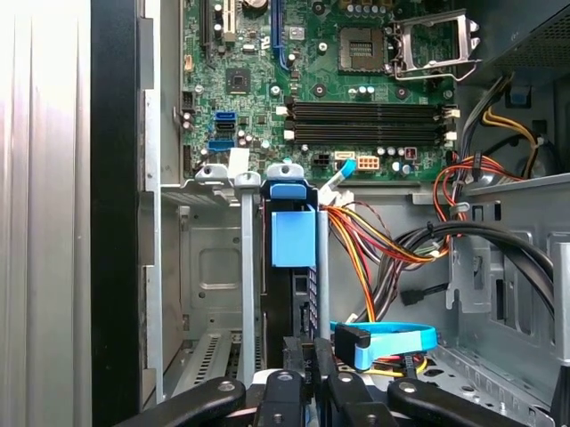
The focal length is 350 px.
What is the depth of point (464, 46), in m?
0.30
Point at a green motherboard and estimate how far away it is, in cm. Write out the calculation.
Position in the image: (268, 64)
Edges: (183, 91), (452, 91)
Apparent size = 452 - 183 = 269 px
True size ≈ 24.4 cm
Depth = focal length * true size / apparent size = 350 * 24.4 / 269 = 31.7 cm
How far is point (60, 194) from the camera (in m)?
0.32
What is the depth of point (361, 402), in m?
0.10
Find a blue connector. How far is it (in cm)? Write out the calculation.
Position in the image: (216, 146)
Edges: (207, 145), (233, 145)
Apparent size = 233 - 207 = 26 px
True size ≈ 2.3 cm
Depth = focal length * true size / apparent size = 350 * 2.3 / 26 = 31.0 cm
